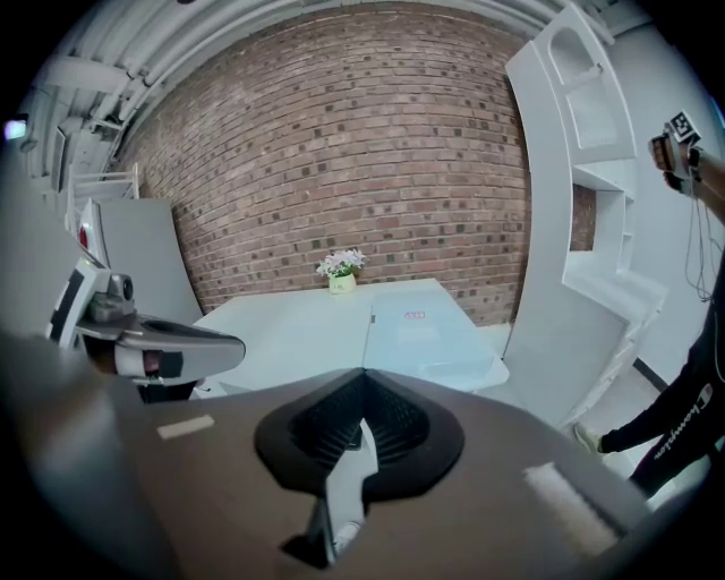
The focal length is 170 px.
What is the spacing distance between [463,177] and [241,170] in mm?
1110

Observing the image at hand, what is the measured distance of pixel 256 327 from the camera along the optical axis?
0.575 m

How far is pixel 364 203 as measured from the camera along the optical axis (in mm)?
731

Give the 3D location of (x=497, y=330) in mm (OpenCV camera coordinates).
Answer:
(862, 288, 929)

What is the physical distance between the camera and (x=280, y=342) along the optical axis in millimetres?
482

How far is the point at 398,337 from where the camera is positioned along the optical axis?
35.7cm

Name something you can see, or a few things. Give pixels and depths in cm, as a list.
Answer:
- panel (426,332): 35.5 cm

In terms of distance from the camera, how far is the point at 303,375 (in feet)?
1.170

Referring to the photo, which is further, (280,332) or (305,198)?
(305,198)

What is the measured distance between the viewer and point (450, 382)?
280 mm

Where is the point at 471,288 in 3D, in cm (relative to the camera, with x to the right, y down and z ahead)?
(58.6, 1.3, 85.0)

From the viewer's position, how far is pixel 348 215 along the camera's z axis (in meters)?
0.755

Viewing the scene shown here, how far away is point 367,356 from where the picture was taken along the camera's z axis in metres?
0.319

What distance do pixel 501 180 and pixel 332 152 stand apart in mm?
830

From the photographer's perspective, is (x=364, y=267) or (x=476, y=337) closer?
(x=476, y=337)

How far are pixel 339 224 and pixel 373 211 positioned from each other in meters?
0.170

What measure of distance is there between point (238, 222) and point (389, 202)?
0.803 meters

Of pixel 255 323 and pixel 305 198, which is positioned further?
pixel 305 198
